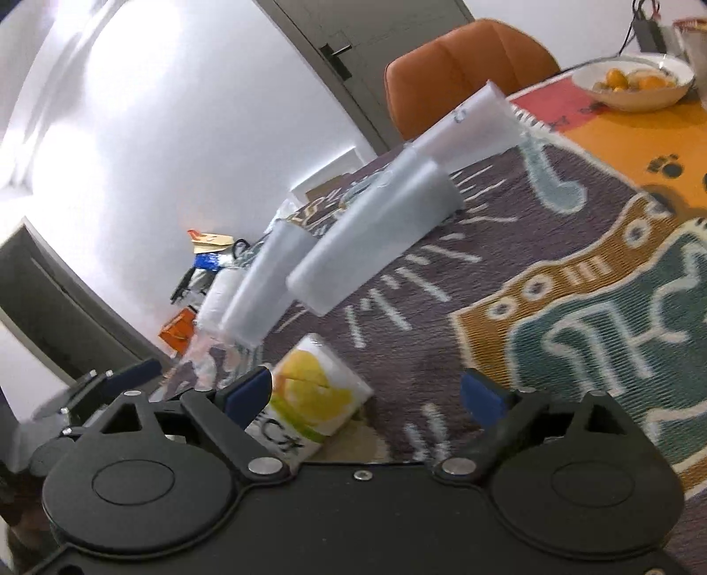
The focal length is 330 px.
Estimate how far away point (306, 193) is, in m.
1.833
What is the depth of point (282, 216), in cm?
175.2
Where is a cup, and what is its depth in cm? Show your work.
Location: (261, 300)
Opposite edges: (238, 343), (303, 228)
Apparent size = √((303 - 238)² + (343 - 228)²) = 132 px
Real size ≈ 15.1 cm
Depth = focal length × real size / apparent size = 330 × 15.1 / 132 = 37.8 cm
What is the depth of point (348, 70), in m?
1.413
